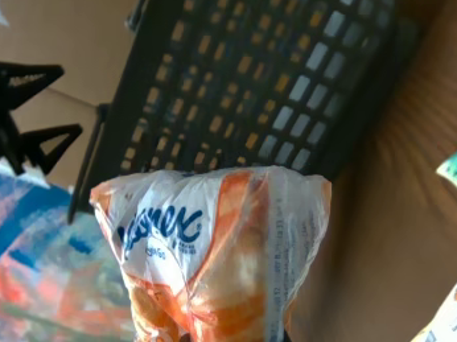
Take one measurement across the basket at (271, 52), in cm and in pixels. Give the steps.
Real size ≈ 31.5 cm
Edge pixels: (115, 95), (412, 49)
Size in pixels = sqrt((412 - 115)^2 + (95 - 49)^2) = 301 px
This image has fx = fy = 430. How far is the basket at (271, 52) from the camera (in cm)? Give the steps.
Depth = focal length * real size / size in pixels = 430 * 31.5 / 301 = 45.0 cm
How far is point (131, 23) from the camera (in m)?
0.40
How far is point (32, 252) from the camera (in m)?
1.05
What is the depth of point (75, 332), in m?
1.19
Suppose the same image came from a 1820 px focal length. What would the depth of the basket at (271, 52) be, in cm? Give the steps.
Depth = focal length * real size / size in pixels = 1820 * 31.5 / 301 = 190.5 cm
